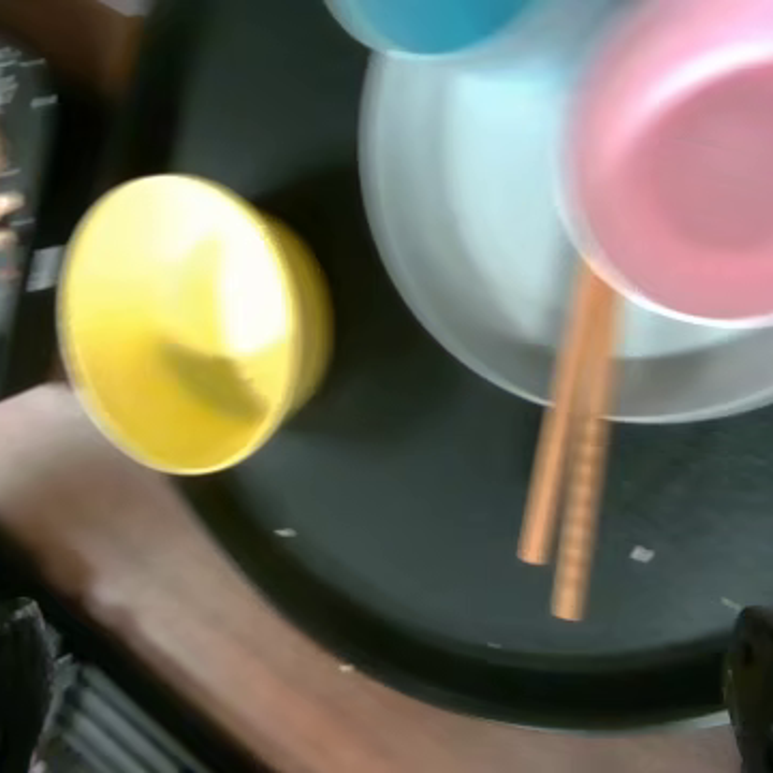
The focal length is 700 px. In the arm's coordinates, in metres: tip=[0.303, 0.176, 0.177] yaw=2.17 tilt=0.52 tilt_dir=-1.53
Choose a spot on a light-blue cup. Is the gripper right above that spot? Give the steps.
Light-blue cup: pixel (477, 33)
Spot straight below the gripper: (583, 422)
Error right in the picture ≈ -0.019 m
Error up in the picture ≈ 0.106 m
Picture right, in the arm's axes = (cos(yaw), sin(yaw)) = (cos(2.17), sin(2.17)) = (-0.564, 0.826)
Picture up, in the arm's axes = (-sin(yaw), cos(yaw)) = (-0.826, -0.564)
Move = error right * picture right + error up * picture up = -0.019 * (-0.564, 0.826) + 0.106 * (-0.826, -0.564) = (-0.077, -0.075) m
Goal = tip + move = (0.303, 0.176) + (-0.077, -0.075) = (0.226, 0.101) m
Length of the move = sqrt((-0.077)^2 + (-0.075)^2) = 0.107 m
Lined up (within 0.02 m)? 0.107 >= 0.02, so no
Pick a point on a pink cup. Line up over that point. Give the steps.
Pink cup: pixel (767, 129)
Spot straight below the gripper: (583, 422)
Error right in the picture ≈ 0.048 m
Error up in the picture ≈ 0.093 m
Picture right, in the arm's axes = (cos(yaw), sin(yaw)) = (cos(2.17), sin(2.17)) = (-0.564, 0.826)
Picture up, in the arm's axes = (-sin(yaw), cos(yaw)) = (-0.826, -0.564)
Move = error right * picture right + error up * picture up = 0.048 * (-0.564, 0.826) + 0.093 * (-0.826, -0.564) = (-0.104, -0.013) m
Goal = tip + move = (0.303, 0.176) + (-0.104, -0.013) = (0.199, 0.163) m
Length of the move = sqrt((-0.104)^2 + (-0.013)^2) = 0.105 m
Lined up before the move (within 0.02 m)? 0.105 >= 0.02, so no
